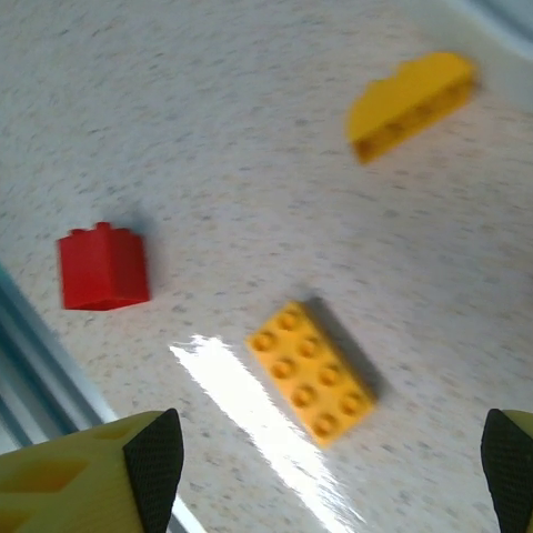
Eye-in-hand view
Would a sideways shift to the camera's left take the gripper toward or away from the red lego @ (102, 260)?
toward
Cropping slivers off the image's upper edge, which object is lost sooner, the red lego @ (102, 260) or the yellow lego @ (307, 366)?
the red lego
To get the red lego @ (102, 260) out of the picture by the longest sideways route, do I slide it right or left?
right
To crop the yellow lego @ (307, 366) out of the photo while keeping the red lego @ (102, 260), which edge should you trim from: bottom or top?
bottom
